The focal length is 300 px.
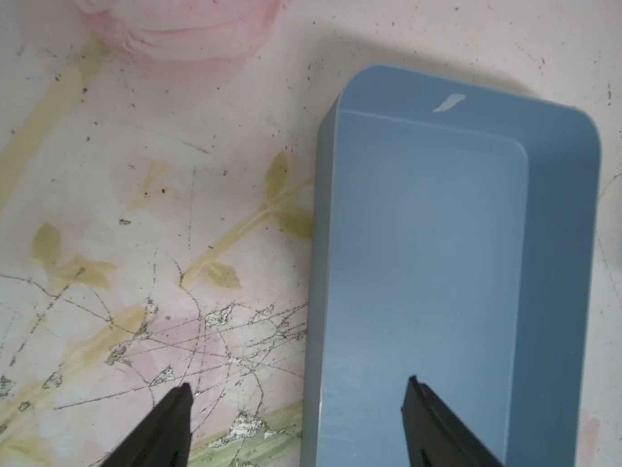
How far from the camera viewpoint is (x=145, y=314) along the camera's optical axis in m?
0.15

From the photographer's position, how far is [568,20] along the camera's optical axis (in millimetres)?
245

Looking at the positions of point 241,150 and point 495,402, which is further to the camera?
point 495,402

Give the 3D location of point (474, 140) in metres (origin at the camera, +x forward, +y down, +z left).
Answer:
(0.211, -0.059, -0.111)

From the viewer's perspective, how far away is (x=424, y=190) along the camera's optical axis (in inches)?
7.86

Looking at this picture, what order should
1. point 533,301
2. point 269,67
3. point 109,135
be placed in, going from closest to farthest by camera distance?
1. point 109,135
2. point 269,67
3. point 533,301

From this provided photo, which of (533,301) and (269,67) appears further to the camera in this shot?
(533,301)

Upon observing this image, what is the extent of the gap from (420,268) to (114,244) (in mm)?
177

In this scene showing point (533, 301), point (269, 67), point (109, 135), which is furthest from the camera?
point (533, 301)

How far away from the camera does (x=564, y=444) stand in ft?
0.67

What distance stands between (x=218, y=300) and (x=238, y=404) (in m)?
0.06

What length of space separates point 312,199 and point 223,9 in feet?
0.35

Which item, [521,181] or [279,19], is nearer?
[279,19]

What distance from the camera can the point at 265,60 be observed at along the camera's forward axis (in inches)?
6.59

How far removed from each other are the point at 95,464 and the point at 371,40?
26.6 centimetres

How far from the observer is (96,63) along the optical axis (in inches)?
5.56

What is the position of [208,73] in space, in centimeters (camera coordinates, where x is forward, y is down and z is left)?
(15.8, -7.9, 5.5)

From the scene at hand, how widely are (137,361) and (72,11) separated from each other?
0.16 meters

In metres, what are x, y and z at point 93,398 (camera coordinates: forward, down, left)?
(0.147, 0.076, 0.108)

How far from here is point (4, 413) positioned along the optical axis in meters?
0.14

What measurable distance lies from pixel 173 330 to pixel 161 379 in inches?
0.98

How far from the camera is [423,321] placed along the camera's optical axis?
0.665 ft

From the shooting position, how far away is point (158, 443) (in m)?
0.07
